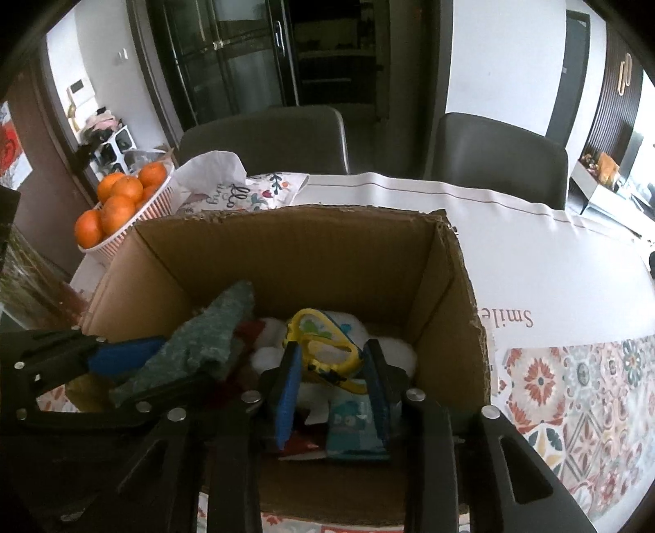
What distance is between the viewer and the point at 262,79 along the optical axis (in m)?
0.950

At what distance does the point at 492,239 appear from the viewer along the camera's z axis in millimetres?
316

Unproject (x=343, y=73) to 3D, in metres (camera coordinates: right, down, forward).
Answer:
(0.130, -2.264, 2.041)

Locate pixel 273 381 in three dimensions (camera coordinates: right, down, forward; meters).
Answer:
(-0.022, 0.038, 0.090)

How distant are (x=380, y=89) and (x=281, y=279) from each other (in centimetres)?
137.0

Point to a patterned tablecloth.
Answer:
[573,394]

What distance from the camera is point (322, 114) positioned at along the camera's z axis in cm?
36.6

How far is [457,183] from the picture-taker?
41.5cm

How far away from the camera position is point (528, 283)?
26.9 cm

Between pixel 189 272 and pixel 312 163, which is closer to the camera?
pixel 189 272

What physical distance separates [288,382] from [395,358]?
0.110 metres

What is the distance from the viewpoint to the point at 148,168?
37.9 centimetres

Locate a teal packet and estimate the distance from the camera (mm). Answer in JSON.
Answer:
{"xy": [352, 427], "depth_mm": 169}

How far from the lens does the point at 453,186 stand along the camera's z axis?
0.387m

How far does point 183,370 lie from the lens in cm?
11.1

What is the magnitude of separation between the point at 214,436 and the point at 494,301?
30.9 cm

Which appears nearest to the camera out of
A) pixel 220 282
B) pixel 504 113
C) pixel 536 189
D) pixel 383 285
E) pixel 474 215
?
pixel 383 285

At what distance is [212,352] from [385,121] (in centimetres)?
148.7

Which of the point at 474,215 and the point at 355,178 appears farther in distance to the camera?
the point at 355,178
